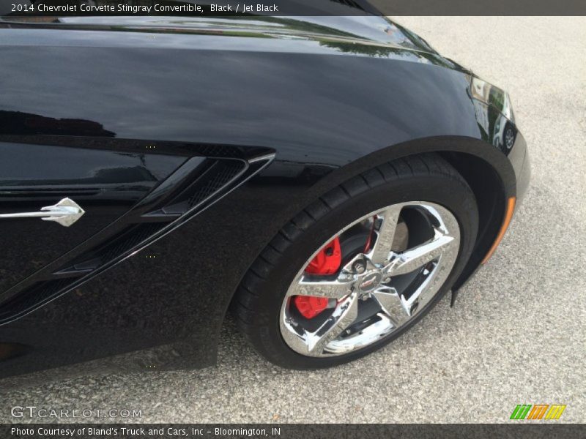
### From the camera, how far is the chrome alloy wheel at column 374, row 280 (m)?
About 1.78 meters.

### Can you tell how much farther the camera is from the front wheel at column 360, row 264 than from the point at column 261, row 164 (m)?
Depth difference is 0.33 meters.

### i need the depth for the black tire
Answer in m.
It's about 1.52 meters away.

